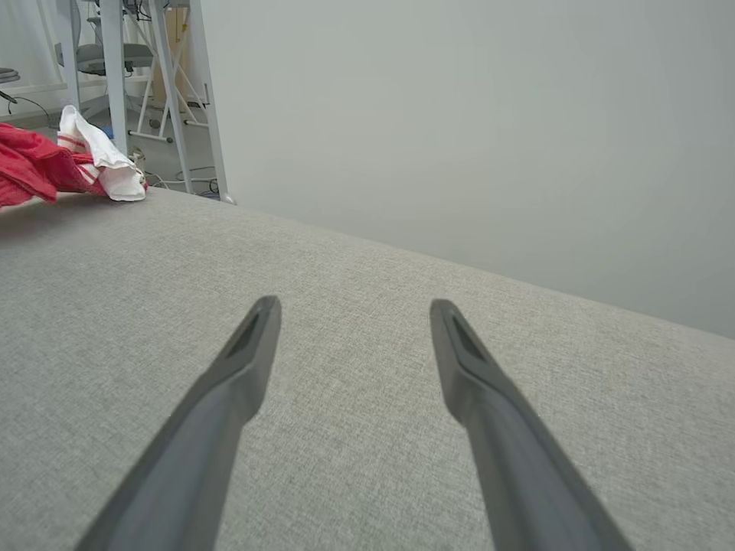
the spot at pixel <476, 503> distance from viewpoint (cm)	15.7
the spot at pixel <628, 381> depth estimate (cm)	22.9
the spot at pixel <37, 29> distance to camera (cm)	221.6
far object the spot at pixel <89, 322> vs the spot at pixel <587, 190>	spot at pixel <587, 190>
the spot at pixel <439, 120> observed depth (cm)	51.4
